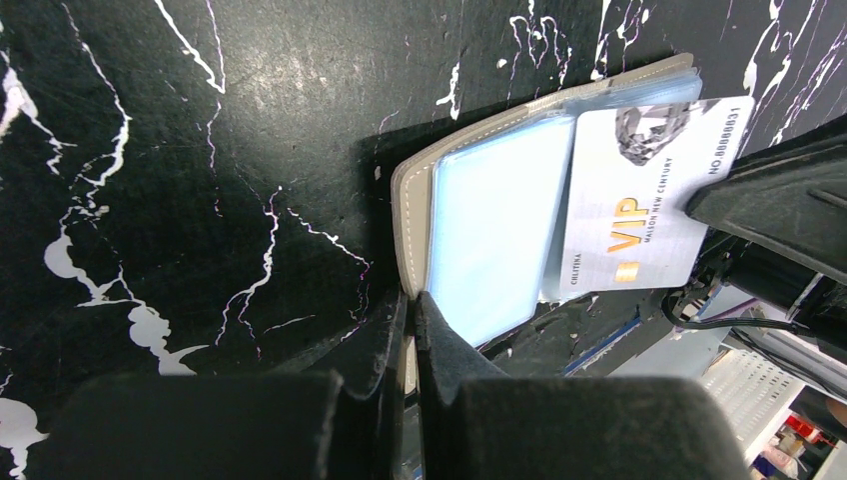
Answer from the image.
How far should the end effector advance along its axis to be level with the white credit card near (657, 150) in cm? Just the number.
4.0
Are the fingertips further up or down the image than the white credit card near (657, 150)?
down
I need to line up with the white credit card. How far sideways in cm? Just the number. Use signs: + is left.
-8.7
